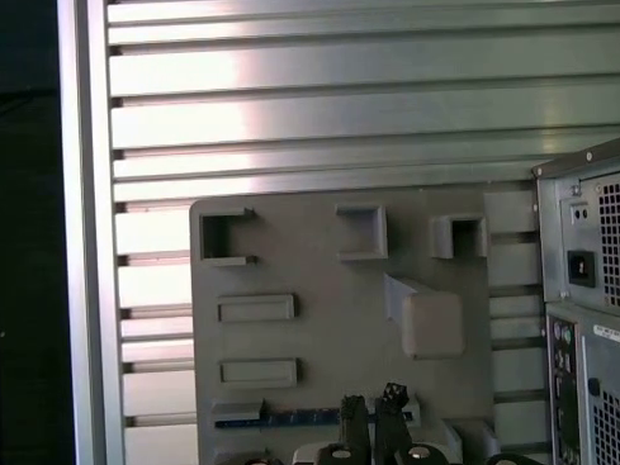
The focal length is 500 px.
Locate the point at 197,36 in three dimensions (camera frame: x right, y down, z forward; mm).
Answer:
(-86, -150, 385)

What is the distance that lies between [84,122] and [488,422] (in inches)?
14.87

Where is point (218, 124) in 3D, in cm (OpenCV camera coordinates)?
(-6.9, -8.2, 38.3)

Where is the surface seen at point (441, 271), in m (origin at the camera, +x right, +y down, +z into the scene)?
(0.098, 0.029, 0.368)

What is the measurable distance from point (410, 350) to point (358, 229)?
0.150 meters

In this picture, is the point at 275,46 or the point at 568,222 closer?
the point at 568,222

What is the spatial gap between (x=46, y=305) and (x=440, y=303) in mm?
1219

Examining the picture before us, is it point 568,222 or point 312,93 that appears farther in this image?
point 312,93

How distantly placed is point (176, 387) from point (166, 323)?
0.047 meters

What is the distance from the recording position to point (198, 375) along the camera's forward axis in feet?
1.220

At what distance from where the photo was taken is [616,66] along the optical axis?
1.217ft

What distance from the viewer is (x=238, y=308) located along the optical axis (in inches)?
14.33

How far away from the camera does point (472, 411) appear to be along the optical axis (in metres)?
0.366

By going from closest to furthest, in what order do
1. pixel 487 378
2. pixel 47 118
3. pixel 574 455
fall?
pixel 574 455 < pixel 487 378 < pixel 47 118

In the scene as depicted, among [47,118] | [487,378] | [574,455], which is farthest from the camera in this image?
[47,118]

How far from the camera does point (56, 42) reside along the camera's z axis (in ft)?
4.116

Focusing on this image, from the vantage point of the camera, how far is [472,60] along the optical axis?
14.78 inches

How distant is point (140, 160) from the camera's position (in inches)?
15.18

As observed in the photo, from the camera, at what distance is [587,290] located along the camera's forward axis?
325 millimetres

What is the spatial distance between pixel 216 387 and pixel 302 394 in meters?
0.063

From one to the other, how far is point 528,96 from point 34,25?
129.4cm

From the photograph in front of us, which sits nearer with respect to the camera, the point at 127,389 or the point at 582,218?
the point at 582,218

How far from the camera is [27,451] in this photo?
1220mm
